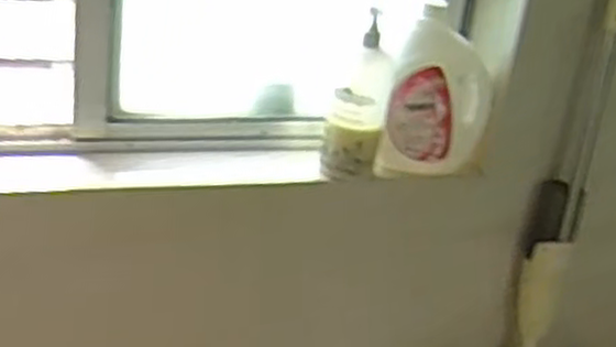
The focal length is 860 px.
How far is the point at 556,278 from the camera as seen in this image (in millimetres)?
1469

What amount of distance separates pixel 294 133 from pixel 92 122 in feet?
1.036

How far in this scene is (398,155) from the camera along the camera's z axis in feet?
4.454

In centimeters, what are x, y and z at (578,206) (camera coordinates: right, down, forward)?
(45.0, 5.5, 144.3)

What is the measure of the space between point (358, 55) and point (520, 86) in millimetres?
351

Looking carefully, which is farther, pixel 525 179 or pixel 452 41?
pixel 525 179

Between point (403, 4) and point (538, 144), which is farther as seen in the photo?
point (538, 144)

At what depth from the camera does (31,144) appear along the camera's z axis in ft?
4.492

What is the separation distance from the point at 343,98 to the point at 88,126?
1.243 ft

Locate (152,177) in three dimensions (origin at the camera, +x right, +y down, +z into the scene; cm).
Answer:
(-24.5, 0.7, 135.7)

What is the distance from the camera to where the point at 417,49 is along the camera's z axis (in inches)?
52.74

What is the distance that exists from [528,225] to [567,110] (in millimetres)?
218

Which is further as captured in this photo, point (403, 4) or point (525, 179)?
point (525, 179)

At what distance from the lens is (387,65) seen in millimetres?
1261

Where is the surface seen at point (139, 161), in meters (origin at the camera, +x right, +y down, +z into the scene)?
(-0.266, -0.019, 1.358)

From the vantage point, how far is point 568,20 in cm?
140.8

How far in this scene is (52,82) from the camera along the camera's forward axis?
55.28 inches

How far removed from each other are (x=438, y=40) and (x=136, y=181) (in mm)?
513

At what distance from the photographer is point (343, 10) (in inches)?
51.99

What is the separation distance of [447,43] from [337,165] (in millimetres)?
250

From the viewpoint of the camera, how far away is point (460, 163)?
1433mm
